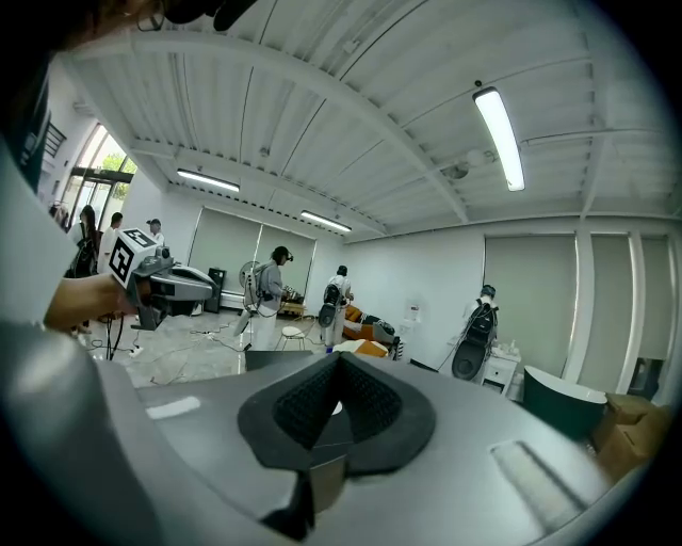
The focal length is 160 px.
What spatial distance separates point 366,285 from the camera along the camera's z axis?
4421 mm

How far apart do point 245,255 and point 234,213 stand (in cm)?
122.1

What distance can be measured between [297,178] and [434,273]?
3093mm

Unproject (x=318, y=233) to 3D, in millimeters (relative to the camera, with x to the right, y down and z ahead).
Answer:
(-703, -1297, 5114)

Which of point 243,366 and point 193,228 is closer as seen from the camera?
point 243,366

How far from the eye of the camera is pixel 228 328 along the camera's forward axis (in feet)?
9.020

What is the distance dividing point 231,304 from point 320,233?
11.223 ft

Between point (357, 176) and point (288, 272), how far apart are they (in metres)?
3.497

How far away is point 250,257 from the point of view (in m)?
4.228

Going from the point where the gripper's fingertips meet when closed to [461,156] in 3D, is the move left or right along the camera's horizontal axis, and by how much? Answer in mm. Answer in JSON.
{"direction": "right", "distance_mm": 1375}

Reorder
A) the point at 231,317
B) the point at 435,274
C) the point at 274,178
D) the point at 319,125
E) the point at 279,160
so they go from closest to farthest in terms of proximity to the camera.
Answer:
the point at 319,125
the point at 279,160
the point at 274,178
the point at 435,274
the point at 231,317

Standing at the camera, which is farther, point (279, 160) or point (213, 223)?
point (213, 223)

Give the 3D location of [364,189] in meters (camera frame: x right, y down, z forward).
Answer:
(0.423, -1.404, 2.506)

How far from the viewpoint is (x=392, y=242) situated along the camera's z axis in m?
3.927

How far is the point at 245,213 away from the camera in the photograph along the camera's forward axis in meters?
4.023

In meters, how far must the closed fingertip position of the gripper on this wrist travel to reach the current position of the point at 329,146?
2.268

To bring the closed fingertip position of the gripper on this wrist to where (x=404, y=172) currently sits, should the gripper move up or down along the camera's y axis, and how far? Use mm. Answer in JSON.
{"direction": "up", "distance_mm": 1418}

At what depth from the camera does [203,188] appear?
3074 millimetres

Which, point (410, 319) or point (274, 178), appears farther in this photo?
point (410, 319)

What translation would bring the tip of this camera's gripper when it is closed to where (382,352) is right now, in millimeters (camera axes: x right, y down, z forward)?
(635, 1129, 2102)

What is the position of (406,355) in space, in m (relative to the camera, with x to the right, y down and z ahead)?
(1.302, 1.614, 2.806)

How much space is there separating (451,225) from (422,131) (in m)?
1.912

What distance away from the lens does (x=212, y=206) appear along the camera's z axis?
3580 mm

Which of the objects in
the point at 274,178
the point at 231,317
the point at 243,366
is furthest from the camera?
the point at 231,317

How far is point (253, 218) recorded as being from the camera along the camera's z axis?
13.574ft

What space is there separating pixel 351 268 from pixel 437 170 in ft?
12.627

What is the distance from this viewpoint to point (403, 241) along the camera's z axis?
3.672m
